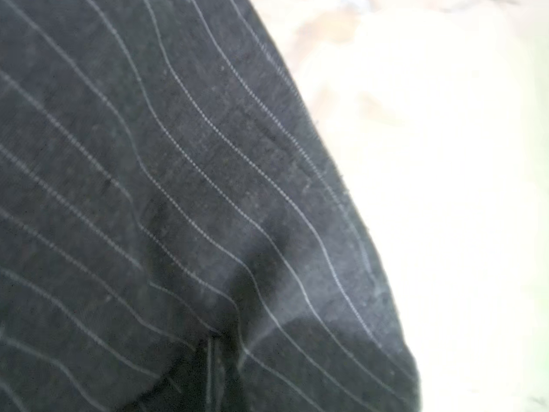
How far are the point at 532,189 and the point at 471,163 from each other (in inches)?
2.54

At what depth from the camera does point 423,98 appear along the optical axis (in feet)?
0.533

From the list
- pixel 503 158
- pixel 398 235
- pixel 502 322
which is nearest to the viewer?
pixel 398 235

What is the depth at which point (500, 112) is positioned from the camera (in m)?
0.198

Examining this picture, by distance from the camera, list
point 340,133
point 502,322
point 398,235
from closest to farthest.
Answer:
point 340,133 < point 398,235 < point 502,322

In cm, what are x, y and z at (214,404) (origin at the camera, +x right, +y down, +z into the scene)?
(-1.5, 4.4, 6.9)

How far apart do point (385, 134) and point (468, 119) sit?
0.203 feet

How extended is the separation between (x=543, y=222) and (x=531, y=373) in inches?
3.95

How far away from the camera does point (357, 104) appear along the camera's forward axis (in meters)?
0.140

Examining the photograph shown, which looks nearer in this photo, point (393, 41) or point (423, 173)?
point (393, 41)

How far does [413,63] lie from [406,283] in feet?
0.340

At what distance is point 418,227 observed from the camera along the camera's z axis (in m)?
0.172

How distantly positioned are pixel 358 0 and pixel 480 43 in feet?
0.285

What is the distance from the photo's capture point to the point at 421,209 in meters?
0.171

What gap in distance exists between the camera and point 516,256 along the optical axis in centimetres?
22.5

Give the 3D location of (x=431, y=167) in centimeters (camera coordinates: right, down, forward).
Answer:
(7.8, -2.0, 17.1)

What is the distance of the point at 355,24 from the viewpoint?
0.441ft

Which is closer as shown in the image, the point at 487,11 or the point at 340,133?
the point at 340,133

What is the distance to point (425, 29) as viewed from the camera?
0.516ft

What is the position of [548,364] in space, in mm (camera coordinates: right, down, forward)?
(191, 105, 264)

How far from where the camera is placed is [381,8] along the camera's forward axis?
14.1 centimetres

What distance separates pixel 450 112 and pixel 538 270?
0.446ft

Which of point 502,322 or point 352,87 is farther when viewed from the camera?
point 502,322
